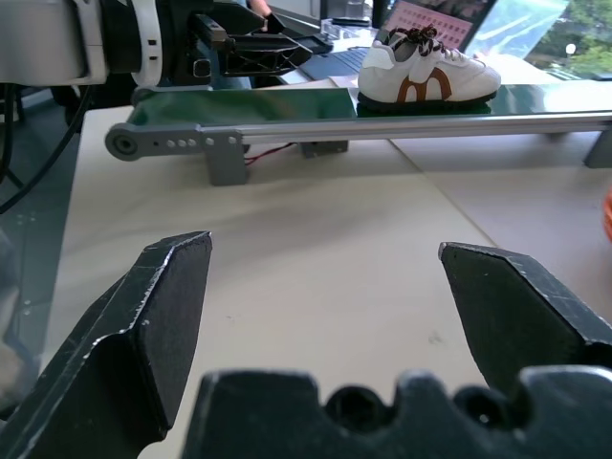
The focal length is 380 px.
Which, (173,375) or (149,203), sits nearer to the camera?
(173,375)

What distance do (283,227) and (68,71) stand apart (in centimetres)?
20.1

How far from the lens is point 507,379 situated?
0.074 meters

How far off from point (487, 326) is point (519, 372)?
0.041ft

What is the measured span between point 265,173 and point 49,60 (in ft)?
0.719

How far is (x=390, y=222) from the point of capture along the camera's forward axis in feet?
1.188

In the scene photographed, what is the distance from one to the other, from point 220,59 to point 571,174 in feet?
1.298

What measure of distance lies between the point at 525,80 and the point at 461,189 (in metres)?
0.339

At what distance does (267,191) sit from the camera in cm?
39.0

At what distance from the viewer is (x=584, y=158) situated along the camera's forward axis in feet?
1.479

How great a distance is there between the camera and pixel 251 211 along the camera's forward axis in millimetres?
365

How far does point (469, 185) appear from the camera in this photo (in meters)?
0.405

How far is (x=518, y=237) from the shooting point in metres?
0.342

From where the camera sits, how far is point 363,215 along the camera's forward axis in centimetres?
36.8

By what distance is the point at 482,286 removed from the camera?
0.275ft

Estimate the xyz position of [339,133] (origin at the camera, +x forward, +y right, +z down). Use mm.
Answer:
(389, 39, -100)

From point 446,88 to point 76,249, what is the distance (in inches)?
15.40

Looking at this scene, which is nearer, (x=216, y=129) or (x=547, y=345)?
(x=547, y=345)

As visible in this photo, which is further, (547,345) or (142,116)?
(142,116)

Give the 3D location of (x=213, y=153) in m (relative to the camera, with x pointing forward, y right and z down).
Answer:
(0.362, -0.085, -0.074)

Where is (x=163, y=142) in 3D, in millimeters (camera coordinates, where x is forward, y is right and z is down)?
(339, -126, -80)
